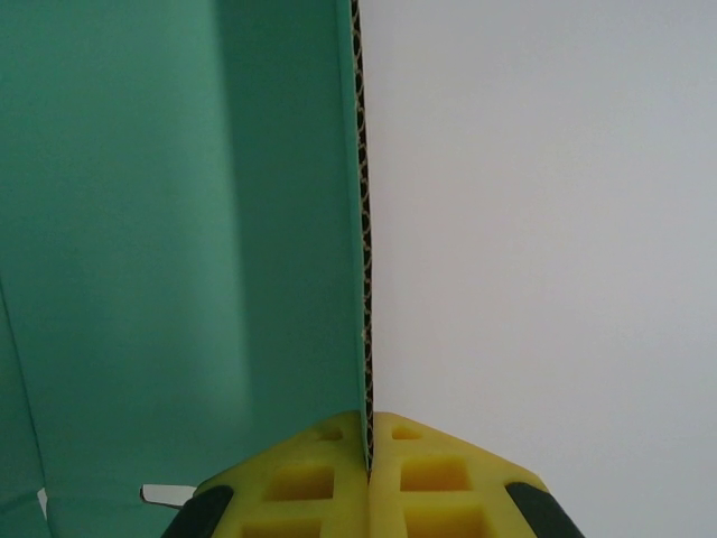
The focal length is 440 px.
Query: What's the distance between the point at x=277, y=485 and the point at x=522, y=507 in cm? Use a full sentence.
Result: The point at x=277, y=485 and the point at x=522, y=507 sit about 3.6 cm from each other.
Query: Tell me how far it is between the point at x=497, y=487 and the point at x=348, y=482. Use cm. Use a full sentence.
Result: In the real scene, the point at x=497, y=487 and the point at x=348, y=482 are separated by 2.1 cm, point to point.
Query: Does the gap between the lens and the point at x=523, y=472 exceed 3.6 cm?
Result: yes
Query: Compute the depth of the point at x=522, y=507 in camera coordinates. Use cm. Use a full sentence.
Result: The point at x=522, y=507 has a depth from the camera of 5.7 cm.
